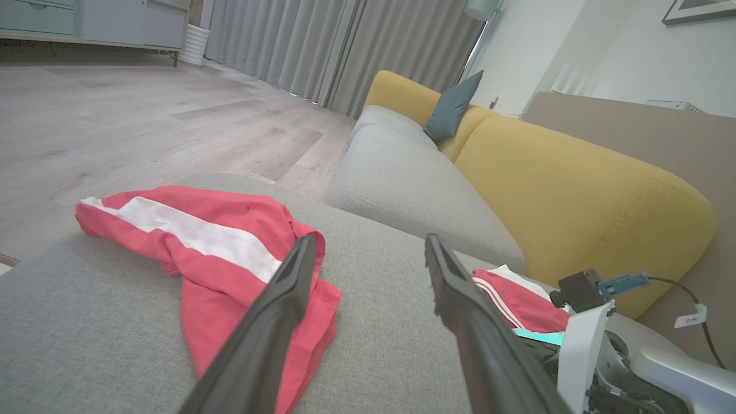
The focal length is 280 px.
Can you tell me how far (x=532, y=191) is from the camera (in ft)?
2.999

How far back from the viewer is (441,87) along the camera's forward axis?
3.496m

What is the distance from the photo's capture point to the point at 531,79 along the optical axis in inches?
70.79

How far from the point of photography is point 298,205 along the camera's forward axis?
46.3 cm

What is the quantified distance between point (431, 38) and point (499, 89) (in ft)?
5.159

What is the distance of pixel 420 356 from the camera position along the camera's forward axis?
10.88 inches

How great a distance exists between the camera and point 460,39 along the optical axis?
10.763 ft

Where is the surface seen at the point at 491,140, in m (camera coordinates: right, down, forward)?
(0.591, -0.381, 1.338)

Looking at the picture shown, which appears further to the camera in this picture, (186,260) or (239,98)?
(239,98)

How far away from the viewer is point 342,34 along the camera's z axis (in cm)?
325.7

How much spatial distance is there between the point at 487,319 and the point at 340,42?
152.89 inches

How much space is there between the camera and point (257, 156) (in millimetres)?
1496

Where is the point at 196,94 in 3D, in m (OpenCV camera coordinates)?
(-1.261, -0.927, 2.024)

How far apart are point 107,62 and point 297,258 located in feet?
9.158

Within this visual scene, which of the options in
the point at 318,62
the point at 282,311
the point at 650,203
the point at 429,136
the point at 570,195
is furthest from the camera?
the point at 318,62

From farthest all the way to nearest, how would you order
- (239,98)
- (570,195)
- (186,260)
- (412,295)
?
1. (239,98)
2. (570,195)
3. (412,295)
4. (186,260)

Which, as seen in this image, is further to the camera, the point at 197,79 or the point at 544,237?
the point at 197,79

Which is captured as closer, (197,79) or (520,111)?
(520,111)

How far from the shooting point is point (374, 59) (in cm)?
340.6

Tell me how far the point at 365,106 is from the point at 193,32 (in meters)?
1.811

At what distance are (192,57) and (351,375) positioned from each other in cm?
355.7

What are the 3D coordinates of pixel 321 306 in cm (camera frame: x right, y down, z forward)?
(-4.3, 8.2, 26.4)

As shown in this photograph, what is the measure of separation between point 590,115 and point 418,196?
105.8cm
